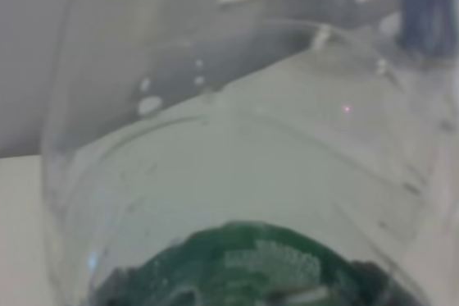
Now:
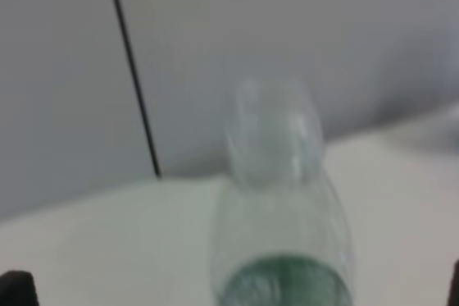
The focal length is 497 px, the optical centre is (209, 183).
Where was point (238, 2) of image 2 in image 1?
out of view
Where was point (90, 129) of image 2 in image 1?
out of view
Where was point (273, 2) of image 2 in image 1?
out of view
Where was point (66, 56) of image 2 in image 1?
out of view
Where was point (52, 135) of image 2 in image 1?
out of view
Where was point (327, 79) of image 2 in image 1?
out of view
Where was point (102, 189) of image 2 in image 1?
out of view
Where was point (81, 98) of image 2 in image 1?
out of view
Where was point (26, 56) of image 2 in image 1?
out of view
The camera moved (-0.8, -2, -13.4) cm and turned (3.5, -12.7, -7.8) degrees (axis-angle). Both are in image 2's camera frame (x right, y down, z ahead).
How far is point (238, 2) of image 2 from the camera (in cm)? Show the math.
In image 1: out of view, so can't triangulate
Estimated depth ≈ 40.3 cm
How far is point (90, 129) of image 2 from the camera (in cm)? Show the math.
In image 1: out of view, so can't triangulate
Estimated depth ≈ 41.7 cm
